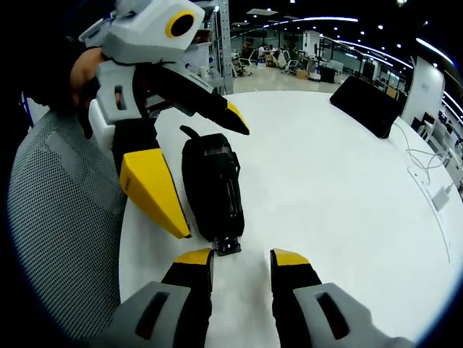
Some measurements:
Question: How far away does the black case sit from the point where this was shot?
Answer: 4.7 inches, roughly.

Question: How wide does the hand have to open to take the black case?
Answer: 1.8 inches, roughly.

